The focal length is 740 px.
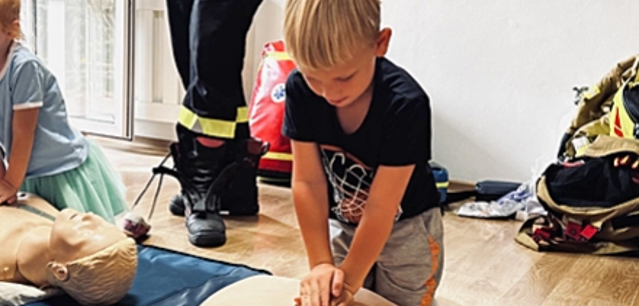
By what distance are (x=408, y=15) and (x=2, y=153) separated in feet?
5.30

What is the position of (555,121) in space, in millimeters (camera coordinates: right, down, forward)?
(796, -109, 2571)

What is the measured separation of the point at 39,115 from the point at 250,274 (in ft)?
1.95

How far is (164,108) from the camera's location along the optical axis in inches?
129

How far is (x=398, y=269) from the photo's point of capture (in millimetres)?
1222

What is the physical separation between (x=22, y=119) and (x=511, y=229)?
140 cm

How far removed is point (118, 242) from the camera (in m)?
1.27

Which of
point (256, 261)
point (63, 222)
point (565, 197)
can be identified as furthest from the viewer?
point (565, 197)

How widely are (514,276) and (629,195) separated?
470 mm

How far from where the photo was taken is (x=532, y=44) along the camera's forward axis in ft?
8.49

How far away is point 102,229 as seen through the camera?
1283 millimetres

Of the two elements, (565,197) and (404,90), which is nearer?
(404,90)

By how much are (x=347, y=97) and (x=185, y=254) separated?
78 centimetres

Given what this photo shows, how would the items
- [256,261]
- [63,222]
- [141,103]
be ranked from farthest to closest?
[141,103]
[256,261]
[63,222]

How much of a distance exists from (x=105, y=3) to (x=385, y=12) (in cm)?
145

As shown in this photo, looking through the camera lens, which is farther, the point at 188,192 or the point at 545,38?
the point at 545,38

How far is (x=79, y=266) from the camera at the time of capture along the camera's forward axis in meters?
1.24

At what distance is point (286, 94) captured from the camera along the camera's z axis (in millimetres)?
1154

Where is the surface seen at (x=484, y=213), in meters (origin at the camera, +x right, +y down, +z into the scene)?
(0.51, 0.19, 2.35)

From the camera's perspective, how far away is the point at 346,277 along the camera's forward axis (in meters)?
1.05

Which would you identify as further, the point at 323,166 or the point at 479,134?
the point at 479,134

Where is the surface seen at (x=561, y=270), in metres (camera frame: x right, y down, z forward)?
(0.57, 0.28, 1.81)

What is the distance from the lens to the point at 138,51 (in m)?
3.31
